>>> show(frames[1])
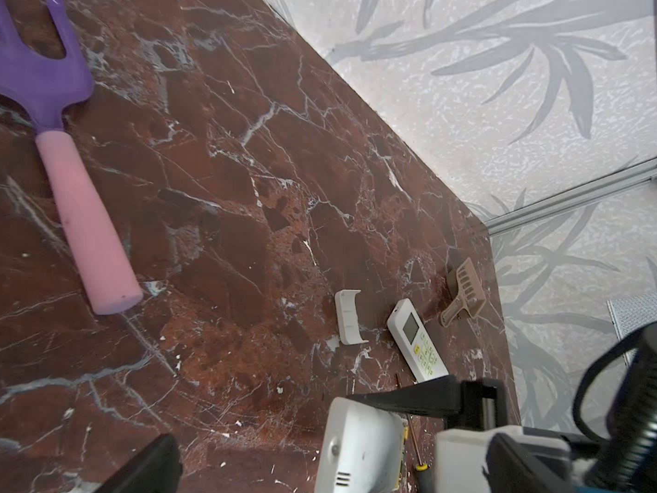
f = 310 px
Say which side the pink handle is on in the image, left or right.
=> Left.
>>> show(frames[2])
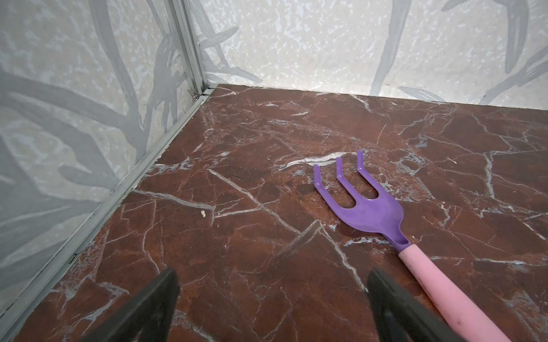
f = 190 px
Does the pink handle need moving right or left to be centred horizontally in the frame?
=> Left.
